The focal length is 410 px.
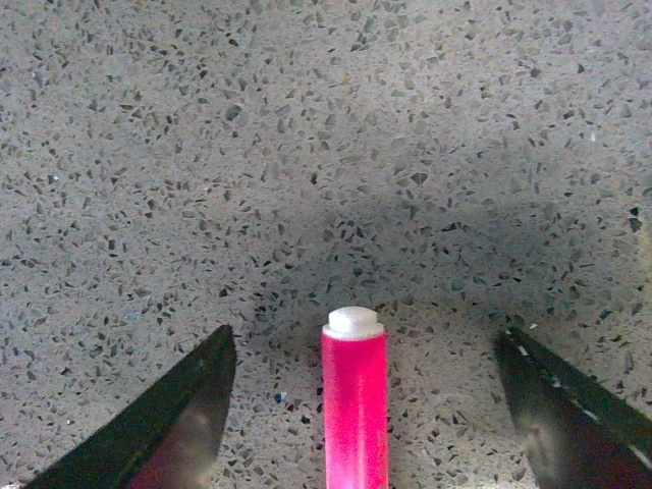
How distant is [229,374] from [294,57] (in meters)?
0.081

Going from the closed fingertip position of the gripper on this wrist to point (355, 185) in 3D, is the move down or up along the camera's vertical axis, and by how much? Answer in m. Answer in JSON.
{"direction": "up", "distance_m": 0.038}

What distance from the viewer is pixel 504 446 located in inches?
3.88

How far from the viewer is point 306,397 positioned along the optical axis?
10.5 cm

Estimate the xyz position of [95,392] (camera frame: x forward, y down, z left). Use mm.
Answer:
(112, 40, 64)

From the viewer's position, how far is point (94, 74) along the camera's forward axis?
0.109m

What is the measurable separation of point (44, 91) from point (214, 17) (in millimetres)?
52

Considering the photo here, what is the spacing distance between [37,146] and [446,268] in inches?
4.55

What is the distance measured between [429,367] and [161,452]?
63 millimetres

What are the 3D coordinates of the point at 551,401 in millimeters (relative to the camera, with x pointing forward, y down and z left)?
(78, 29, -44)

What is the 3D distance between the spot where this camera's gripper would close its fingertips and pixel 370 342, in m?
0.009

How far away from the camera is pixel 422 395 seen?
10.1 centimetres

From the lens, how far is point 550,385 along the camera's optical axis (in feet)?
0.255

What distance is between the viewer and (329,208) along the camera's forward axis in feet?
0.336

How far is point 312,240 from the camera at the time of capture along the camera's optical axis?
103mm

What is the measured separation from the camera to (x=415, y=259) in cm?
10.0

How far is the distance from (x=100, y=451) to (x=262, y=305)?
0.165 ft

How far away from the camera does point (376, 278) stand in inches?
4.00

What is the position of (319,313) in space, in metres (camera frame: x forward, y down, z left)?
(0.104, 0.016, 0.002)

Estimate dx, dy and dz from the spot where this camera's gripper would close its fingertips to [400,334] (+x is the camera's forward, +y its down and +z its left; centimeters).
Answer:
(0.1, -0.1, -1.1)

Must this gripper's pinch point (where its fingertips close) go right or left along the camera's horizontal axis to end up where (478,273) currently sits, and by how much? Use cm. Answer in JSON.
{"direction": "right", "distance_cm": 2.9}

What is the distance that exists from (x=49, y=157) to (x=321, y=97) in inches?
3.04
